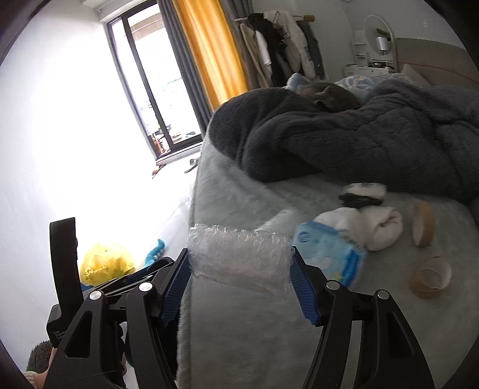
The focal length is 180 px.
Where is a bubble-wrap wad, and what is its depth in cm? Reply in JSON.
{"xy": [247, 259], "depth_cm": 9.9}
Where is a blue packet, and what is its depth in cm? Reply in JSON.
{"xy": [323, 247], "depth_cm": 15.5}
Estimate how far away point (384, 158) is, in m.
0.227
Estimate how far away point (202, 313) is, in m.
0.174
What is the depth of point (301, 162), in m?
0.326
